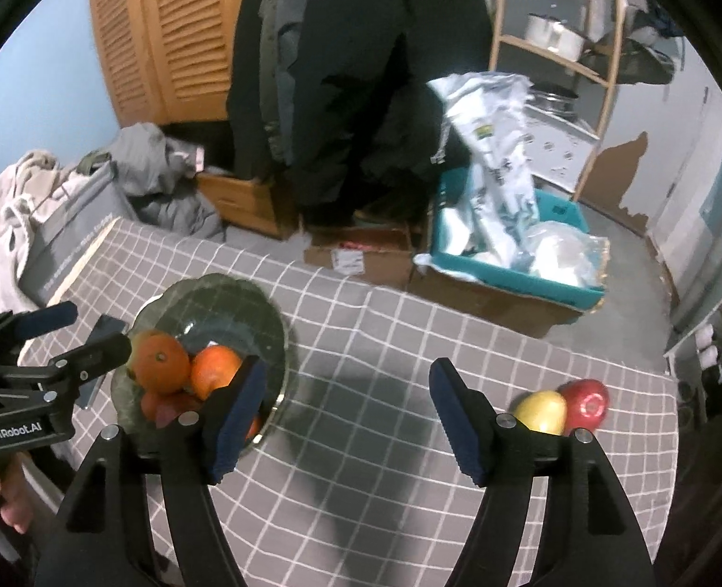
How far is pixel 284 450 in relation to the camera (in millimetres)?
246

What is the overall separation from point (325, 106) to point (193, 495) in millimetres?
492

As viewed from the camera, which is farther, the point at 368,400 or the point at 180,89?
the point at 180,89

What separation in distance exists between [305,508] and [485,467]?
0.234 m

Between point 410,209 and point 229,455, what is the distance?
865mm

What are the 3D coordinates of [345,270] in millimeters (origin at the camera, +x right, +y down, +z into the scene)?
(-40, -58, 732)

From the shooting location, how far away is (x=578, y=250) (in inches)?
16.48

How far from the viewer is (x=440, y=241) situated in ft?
1.484

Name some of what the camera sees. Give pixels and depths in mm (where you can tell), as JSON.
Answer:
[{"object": "bowl", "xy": [246, 300], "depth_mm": 325}, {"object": "yellow fruit", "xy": [541, 413], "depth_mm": 234}, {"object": "red apple", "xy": [588, 403]}]

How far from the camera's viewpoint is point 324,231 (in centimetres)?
80.1

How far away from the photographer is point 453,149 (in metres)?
0.523

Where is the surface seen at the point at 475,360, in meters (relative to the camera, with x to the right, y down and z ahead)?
(0.136, 0.079, 0.319)

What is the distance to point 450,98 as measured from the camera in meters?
0.337

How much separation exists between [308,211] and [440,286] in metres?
0.485

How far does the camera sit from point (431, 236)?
1.670 ft

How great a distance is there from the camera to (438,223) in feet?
1.569

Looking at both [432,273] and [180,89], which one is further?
[180,89]

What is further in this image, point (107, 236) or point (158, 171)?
point (158, 171)
